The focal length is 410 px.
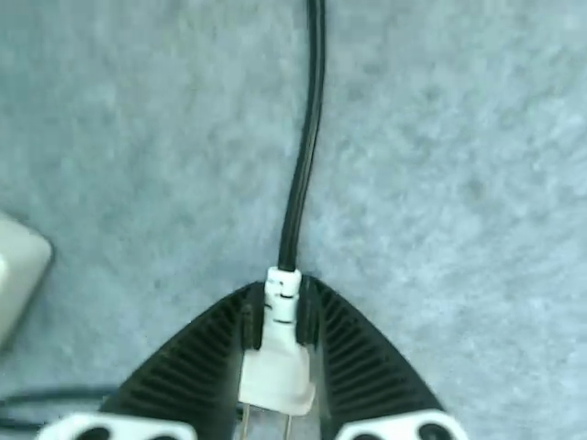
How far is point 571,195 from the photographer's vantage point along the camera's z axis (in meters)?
0.129

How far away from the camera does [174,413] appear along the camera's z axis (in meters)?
0.083

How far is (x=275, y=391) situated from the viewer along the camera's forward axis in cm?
13.2

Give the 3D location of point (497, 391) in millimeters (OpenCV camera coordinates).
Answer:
(69, 61, 148)

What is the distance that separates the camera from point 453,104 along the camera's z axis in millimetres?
126

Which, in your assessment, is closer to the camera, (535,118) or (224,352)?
(224,352)

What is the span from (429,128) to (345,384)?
81 mm

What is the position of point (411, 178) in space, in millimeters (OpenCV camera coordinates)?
(35, -14, 133)

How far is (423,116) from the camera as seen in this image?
0.419 ft

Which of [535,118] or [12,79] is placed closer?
[535,118]

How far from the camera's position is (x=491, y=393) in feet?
0.488

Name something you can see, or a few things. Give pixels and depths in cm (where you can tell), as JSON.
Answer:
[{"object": "white plug", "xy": [275, 367], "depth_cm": 13.1}, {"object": "carpet", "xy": [477, 138]}]

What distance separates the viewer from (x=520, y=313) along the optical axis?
5.49 inches

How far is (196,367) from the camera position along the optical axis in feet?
0.307

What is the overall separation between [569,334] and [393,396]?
8.7 cm

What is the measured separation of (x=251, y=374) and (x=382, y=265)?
56mm

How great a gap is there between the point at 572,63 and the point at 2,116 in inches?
7.42

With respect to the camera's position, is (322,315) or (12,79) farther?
(12,79)
